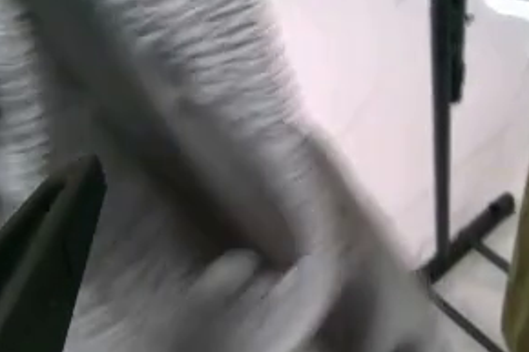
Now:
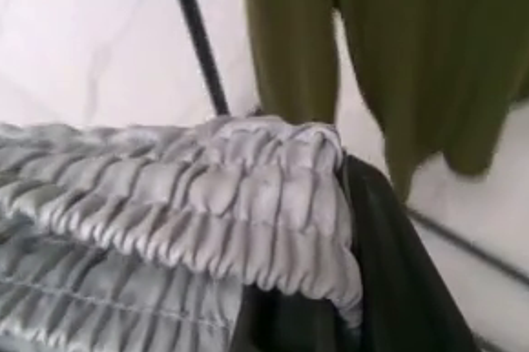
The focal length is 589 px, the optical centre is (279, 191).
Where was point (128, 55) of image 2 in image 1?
[351, 150]
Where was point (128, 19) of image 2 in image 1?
[355, 117]
